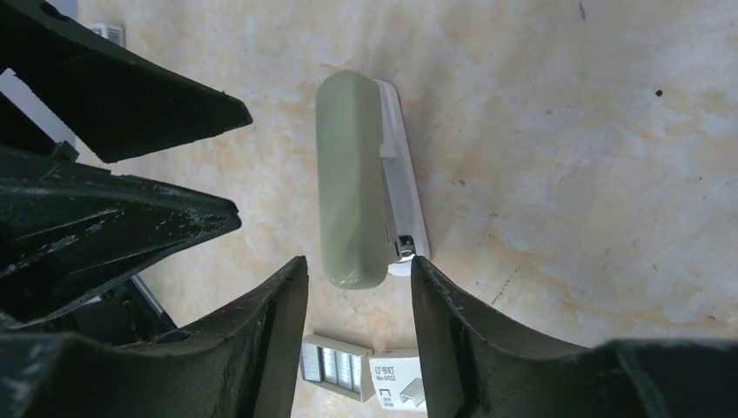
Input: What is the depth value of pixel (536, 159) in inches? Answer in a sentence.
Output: Pixel (536, 159) has a depth from the camera of 6.5 inches.
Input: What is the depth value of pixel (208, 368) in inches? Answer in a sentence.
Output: Pixel (208, 368) has a depth from the camera of 2.1 inches.
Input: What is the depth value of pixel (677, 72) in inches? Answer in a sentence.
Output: Pixel (677, 72) has a depth from the camera of 5.2 inches.
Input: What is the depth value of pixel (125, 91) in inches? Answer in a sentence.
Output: Pixel (125, 91) has a depth from the camera of 6.3 inches.
